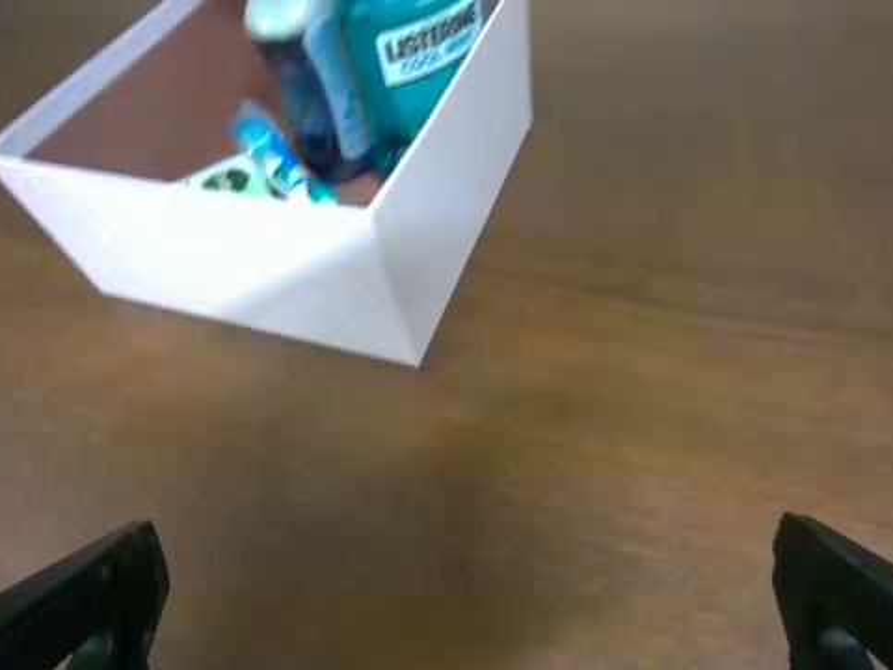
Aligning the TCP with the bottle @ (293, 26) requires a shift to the left.
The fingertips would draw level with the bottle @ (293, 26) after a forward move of 0.25 m.
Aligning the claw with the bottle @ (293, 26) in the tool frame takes 0.08 m left and 0.08 m up.
